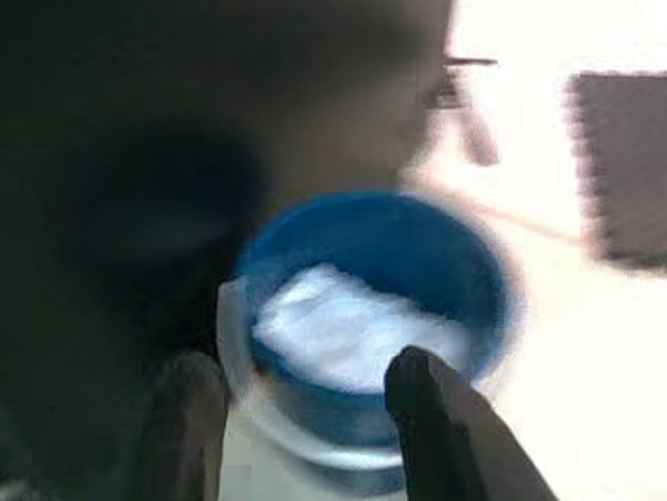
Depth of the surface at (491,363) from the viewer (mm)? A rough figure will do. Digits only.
639
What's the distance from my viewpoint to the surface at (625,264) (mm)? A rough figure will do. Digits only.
1052
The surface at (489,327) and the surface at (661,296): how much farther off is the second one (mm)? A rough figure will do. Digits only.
281
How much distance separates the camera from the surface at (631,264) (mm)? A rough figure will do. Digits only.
1054
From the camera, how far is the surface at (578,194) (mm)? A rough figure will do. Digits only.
1158
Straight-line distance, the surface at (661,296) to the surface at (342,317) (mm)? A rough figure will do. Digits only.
478
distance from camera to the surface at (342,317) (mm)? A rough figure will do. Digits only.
809
